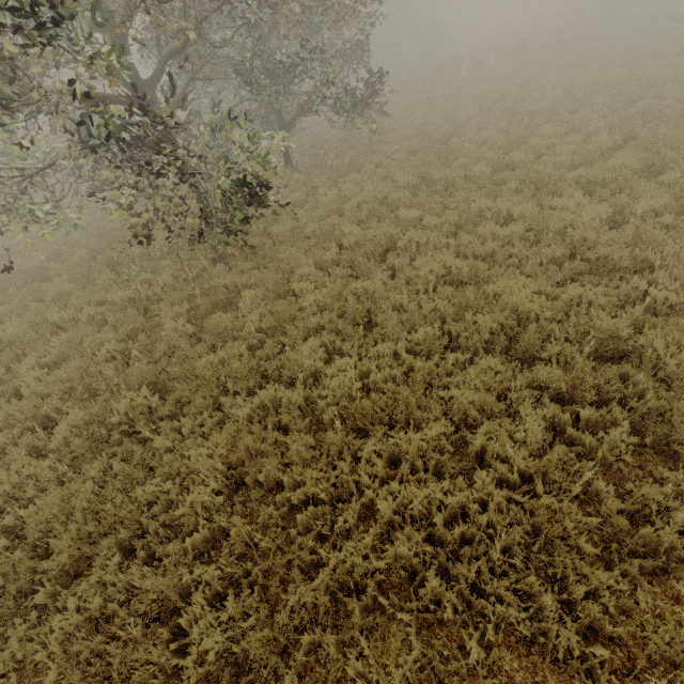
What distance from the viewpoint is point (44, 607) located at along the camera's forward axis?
12.1 feet

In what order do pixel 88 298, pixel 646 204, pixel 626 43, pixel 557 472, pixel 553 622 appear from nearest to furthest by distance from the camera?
pixel 553 622
pixel 557 472
pixel 646 204
pixel 88 298
pixel 626 43

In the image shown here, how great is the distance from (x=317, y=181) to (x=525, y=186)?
271 inches

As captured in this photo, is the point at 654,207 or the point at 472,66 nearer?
the point at 654,207

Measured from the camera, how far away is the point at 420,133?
1538 centimetres

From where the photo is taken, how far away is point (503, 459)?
3906mm

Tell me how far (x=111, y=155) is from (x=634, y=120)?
16.3m

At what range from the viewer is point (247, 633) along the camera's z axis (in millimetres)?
3023

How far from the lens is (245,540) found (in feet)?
12.2

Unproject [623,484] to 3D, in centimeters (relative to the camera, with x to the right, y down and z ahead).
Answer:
(301, 152, 365)

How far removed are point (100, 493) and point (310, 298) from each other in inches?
173

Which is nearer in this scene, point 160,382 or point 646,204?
point 160,382

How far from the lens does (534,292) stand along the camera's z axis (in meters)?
5.88

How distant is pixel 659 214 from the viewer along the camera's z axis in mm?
6930

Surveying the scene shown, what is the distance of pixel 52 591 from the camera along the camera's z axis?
12.3 ft

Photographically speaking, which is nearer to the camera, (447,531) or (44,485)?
(447,531)

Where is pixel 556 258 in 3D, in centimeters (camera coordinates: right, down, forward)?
(416, -163, 663)

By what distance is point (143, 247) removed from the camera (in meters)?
10.2

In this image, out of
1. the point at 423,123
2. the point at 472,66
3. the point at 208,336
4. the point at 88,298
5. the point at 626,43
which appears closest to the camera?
the point at 208,336

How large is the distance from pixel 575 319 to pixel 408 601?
14.7ft

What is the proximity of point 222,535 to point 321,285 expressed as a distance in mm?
4553

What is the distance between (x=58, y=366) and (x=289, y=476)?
246 inches
